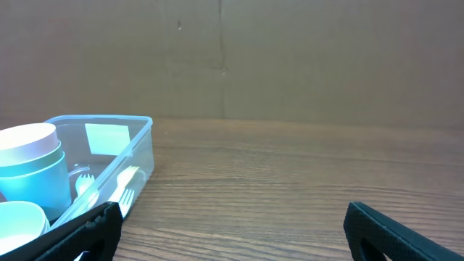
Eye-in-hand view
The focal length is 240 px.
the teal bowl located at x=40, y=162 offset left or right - left 23.2 cm
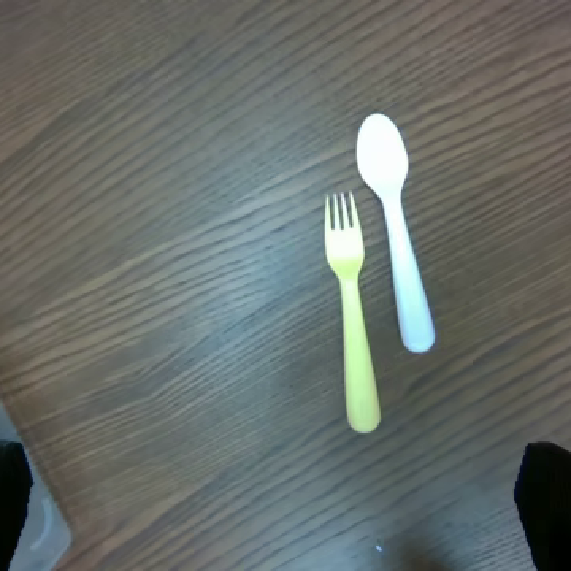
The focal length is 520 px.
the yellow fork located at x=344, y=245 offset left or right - right 5.2 cm
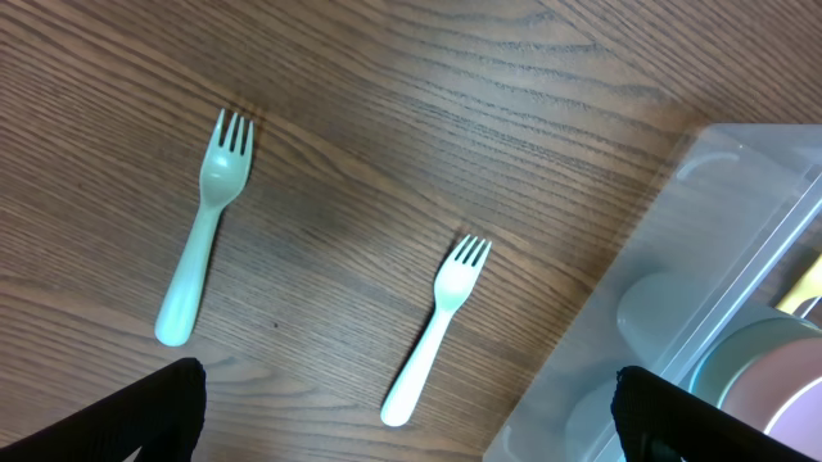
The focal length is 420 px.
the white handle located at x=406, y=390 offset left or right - left 0.4 cm
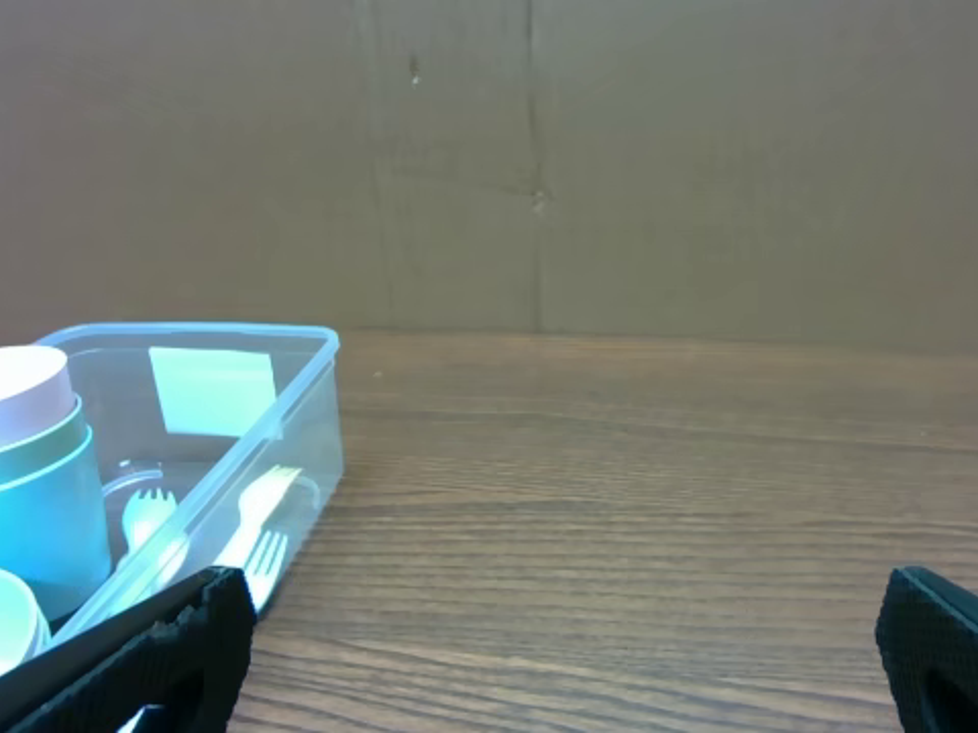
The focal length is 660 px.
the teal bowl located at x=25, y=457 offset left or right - left 23.2 cm
